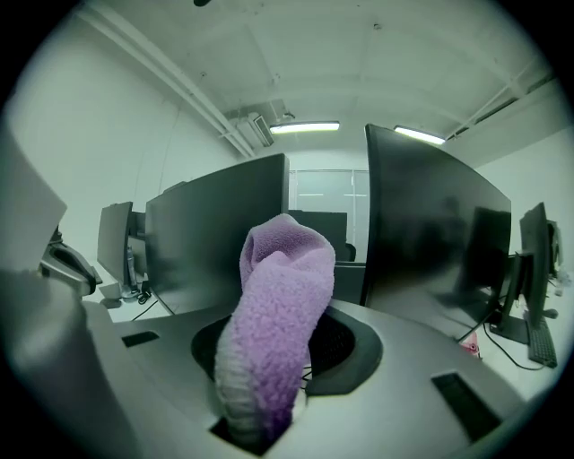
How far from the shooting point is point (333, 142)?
2646 mm

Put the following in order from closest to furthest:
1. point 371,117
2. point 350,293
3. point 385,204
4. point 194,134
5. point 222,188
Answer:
point 385,204 < point 222,188 < point 350,293 < point 194,134 < point 371,117

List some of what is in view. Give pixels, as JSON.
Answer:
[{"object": "cloth", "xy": [273, 333]}]

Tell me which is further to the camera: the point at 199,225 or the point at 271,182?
the point at 199,225

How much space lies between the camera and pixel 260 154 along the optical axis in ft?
9.85

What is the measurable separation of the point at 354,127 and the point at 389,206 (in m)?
3.64

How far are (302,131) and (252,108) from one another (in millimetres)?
1236

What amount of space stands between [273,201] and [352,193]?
2866mm

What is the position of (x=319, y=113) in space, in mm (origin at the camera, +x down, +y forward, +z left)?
(-2563, 2435, -711)

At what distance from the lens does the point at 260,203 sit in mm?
138

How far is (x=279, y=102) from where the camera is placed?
218.0 centimetres

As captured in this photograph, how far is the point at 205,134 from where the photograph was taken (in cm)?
195.7

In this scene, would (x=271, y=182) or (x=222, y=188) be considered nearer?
(x=271, y=182)

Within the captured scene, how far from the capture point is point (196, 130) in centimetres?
174.2

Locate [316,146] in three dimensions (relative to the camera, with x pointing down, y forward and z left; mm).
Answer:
(-1837, 2728, -635)

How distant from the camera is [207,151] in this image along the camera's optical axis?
2095mm

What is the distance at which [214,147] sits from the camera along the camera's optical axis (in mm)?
2261

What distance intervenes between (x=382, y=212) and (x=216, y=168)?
299.2 cm
